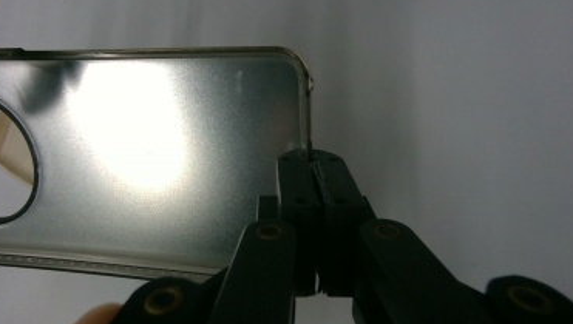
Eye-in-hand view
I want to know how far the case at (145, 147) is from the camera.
0.103m
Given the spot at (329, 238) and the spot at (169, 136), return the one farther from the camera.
the spot at (169, 136)
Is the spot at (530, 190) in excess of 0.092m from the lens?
yes
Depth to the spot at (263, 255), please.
0.062m
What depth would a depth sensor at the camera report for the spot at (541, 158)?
0.123m
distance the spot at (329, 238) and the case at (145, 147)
0.064m
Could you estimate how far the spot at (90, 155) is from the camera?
0.107m
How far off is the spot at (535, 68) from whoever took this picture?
0.128m
